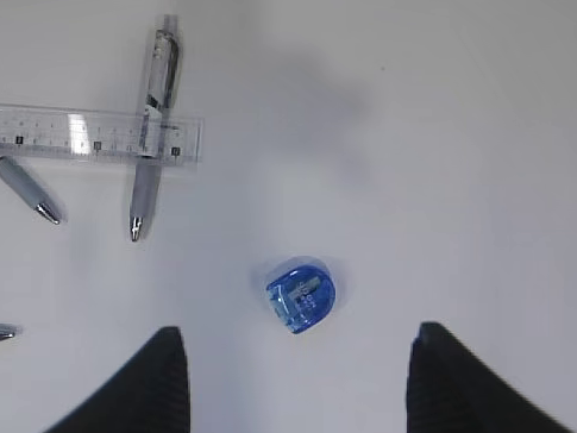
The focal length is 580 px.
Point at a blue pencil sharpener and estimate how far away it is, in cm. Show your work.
Location: (301, 295)
Edges: (276, 313), (330, 280)
Size in the image = √((330 − 276)² + (313 − 280)²) = 63 px
Actual size ≈ 3.9 cm
Depth = focal length × actual size / size in the image = 580 × 3.9 / 63 = 35.9 cm
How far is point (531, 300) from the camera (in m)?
0.375
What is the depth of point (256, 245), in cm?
38.2
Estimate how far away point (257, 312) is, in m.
0.379
